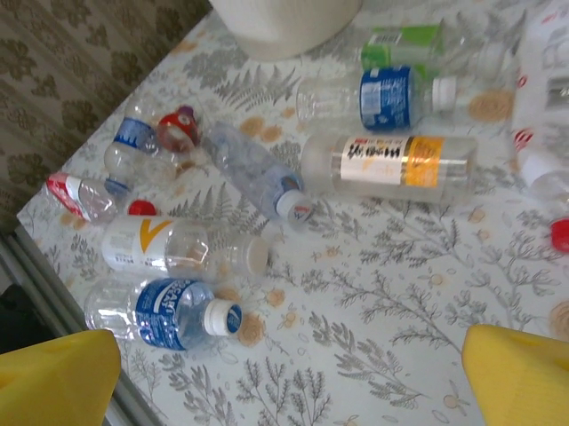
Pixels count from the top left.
If the rule is 'grab the red cap near (140, 208) unless it is farther from the camera than the blue-labelled bottle near (169, 312)', should the red cap near (140, 208) be grabbed?
Options: no | yes

no

To line up the gripper with the red cap near (140, 208), which way, left or right, should the gripper be moved in the camera's view?
Options: left | right

left

Suppose a laser rangefinder on the camera measures both. Which reflection returns later, the red cap near (140, 208) or the blue-labelled bottle near (169, 312)?
Options: the blue-labelled bottle | the red cap

the red cap

